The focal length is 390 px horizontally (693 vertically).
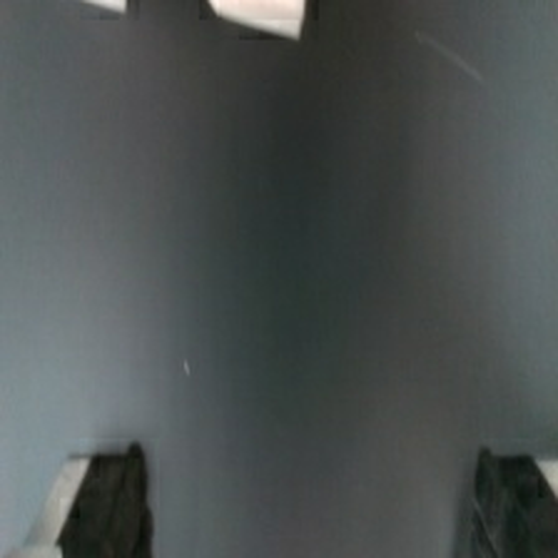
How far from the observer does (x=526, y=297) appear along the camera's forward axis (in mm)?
159

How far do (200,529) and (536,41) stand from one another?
17.3cm

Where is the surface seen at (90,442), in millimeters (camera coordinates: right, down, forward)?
(-80, 39, 164)

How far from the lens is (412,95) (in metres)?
0.149

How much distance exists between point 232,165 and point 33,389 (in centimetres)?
9.7

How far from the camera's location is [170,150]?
0.151 metres

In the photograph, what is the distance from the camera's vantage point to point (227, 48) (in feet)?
0.482

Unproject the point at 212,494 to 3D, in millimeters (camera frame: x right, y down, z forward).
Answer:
(-30, 53, 168)

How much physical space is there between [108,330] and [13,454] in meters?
0.052

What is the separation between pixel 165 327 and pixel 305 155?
0.223 ft

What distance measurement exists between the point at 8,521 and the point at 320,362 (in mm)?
139

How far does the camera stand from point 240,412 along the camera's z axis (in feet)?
0.537

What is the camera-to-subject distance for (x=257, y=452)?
0.166 meters

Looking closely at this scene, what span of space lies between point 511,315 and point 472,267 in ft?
0.067

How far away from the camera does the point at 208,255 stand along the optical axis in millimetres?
156

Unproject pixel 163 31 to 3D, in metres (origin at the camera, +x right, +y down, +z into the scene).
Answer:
(-0.044, -0.051, 0.146)

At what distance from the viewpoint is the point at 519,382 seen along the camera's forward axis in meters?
0.163

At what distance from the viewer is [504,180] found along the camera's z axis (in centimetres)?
15.3
